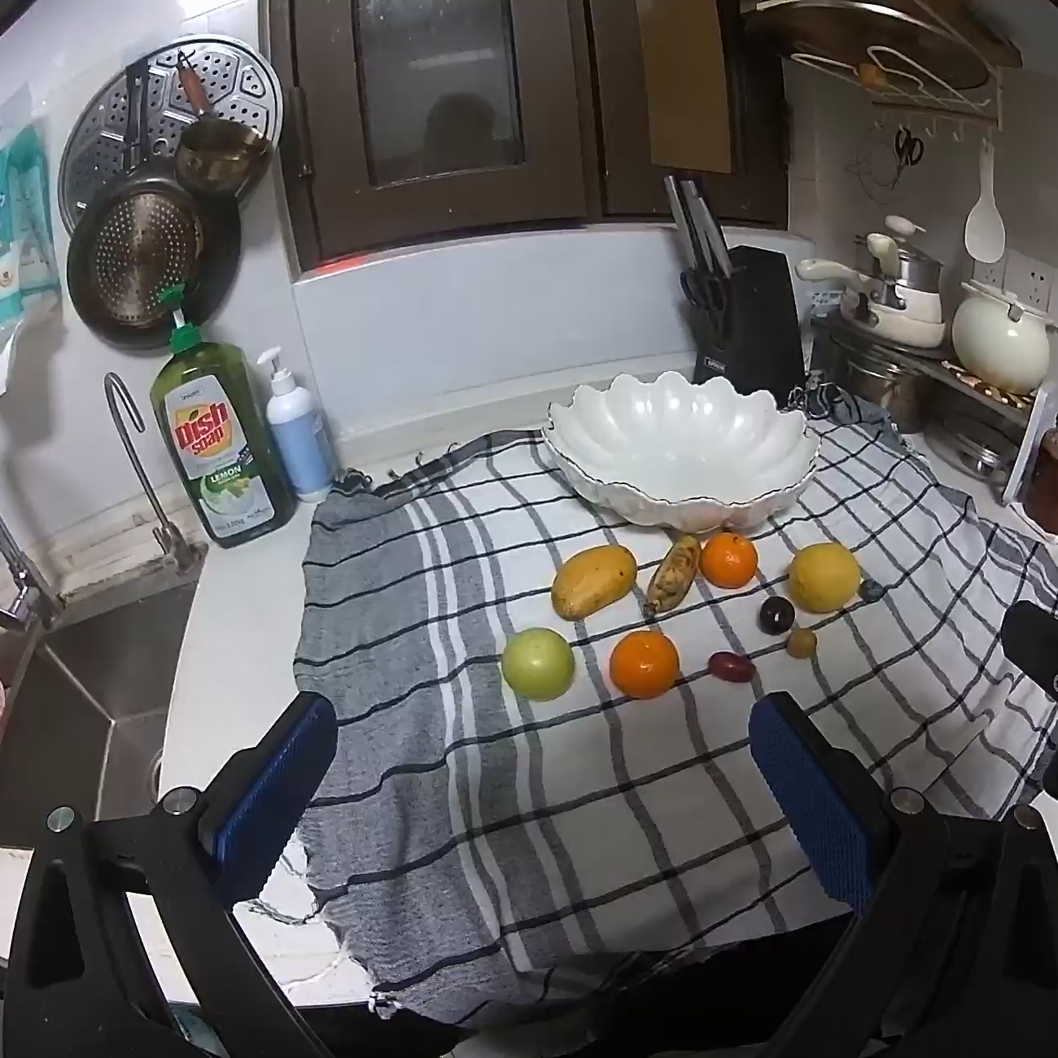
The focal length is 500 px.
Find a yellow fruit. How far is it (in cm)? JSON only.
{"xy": [591, 578], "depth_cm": 37.5}
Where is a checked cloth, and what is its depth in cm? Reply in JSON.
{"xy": [496, 846], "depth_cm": 24.9}
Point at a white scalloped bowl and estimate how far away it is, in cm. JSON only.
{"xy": [677, 453], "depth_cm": 55.7}
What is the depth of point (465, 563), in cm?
44.4
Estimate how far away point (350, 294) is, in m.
0.490
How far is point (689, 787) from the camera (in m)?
0.269
